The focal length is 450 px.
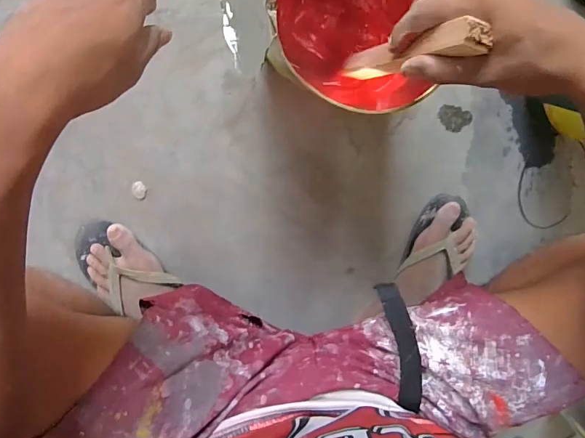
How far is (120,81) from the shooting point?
0.224 m

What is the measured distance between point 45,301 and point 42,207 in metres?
0.268

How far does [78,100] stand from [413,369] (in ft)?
1.236

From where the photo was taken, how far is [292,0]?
40.6 cm

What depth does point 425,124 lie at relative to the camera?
1.874ft

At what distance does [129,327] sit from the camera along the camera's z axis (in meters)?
0.356

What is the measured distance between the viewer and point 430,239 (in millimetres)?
598

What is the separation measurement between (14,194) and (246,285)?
45.7 centimetres

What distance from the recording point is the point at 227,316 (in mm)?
477

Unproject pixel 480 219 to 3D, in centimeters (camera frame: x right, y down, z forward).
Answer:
(29.0, 0.8, 64.7)

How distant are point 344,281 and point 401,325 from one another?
0.201m

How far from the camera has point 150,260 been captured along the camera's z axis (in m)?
0.565

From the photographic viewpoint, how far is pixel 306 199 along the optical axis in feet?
1.916

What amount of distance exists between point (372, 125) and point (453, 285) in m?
0.226

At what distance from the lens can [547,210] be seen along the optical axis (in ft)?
2.176

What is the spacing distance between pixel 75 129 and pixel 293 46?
0.294 meters

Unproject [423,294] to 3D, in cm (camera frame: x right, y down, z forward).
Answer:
(18.3, 11.0, 60.5)

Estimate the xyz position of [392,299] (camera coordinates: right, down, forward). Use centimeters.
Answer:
(10.7, 8.8, 46.6)
